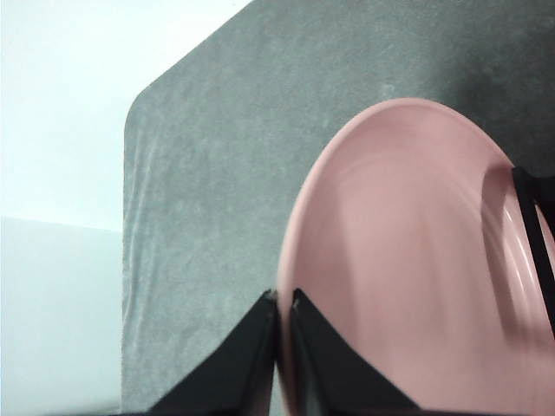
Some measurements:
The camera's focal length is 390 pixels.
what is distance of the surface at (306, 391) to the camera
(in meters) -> 0.093 m
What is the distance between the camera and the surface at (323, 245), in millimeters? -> 132 mm
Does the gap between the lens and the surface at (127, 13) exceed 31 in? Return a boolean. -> false
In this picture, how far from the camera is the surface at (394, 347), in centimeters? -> 15.8 cm
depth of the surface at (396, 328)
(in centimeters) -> 16.0 cm
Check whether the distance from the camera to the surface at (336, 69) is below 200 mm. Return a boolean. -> false
